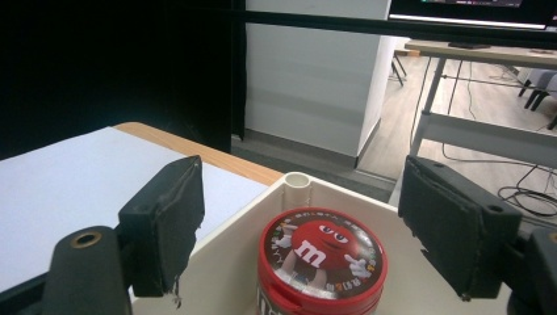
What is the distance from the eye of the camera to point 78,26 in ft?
3.003

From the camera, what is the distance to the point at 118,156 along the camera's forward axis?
14.34 inches

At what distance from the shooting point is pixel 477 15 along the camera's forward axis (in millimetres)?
1208

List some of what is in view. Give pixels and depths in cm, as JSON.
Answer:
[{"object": "red candy tub", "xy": [321, 267], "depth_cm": 13.2}]

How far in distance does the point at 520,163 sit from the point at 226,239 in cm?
234.9

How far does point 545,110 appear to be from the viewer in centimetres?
284.2

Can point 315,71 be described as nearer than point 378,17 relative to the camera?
No

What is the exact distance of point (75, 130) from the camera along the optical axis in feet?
3.294

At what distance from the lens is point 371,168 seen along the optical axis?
1.713 m

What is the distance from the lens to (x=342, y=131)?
1.628m

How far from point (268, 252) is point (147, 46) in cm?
125.5

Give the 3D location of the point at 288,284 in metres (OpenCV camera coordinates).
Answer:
(0.005, 0.056, 0.126)

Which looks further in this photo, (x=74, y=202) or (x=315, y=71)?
(x=315, y=71)

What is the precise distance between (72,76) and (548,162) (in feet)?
6.305

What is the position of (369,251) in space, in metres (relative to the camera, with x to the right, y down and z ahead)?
(0.046, 0.048, 0.144)

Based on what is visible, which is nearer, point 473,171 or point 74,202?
point 74,202

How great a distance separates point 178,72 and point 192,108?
0.172 meters

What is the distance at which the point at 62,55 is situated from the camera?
0.898 metres
